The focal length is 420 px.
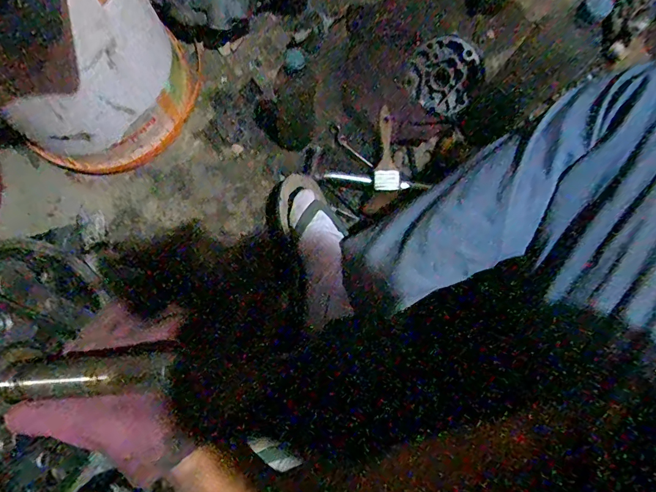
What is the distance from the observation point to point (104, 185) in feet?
2.409

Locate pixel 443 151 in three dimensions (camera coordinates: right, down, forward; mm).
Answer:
(210, -172, 784)

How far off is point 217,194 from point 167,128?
0.138m

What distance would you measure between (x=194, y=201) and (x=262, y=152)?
0.494ft

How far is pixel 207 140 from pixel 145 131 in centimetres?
11.9

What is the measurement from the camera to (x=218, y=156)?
76.2 centimetres

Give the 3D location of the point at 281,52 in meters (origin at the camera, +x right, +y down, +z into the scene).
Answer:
(-0.081, -0.335, 0.735)

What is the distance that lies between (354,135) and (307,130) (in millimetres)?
83

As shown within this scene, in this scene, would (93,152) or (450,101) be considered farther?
(450,101)

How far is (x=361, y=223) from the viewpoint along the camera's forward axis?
75.6cm

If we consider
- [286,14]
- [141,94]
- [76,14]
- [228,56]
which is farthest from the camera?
[228,56]

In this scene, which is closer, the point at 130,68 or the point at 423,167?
the point at 130,68

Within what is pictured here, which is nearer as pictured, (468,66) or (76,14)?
(76,14)

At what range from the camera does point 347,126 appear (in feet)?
2.442

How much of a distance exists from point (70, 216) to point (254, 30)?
44.8cm

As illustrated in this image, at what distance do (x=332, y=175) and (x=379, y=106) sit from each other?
14.2 cm

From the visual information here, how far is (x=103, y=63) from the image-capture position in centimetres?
52.2

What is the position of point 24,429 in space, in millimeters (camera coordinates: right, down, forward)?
(-139, 84, 190)

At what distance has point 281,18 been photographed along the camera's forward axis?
69.2 cm

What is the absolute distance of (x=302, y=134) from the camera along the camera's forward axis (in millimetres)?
740

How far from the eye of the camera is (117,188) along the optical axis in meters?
0.736

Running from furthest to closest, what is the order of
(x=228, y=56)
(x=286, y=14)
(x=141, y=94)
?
1. (x=228, y=56)
2. (x=286, y=14)
3. (x=141, y=94)

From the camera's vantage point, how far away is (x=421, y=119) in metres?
0.755
